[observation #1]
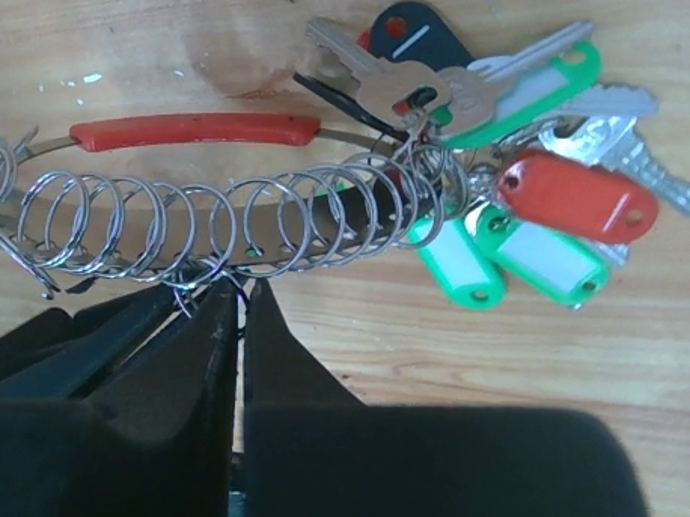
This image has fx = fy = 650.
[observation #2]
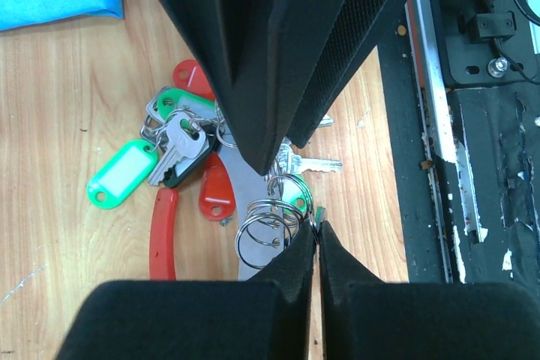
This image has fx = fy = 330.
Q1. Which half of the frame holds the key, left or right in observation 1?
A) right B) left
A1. A

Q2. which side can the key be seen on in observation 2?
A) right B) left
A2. B

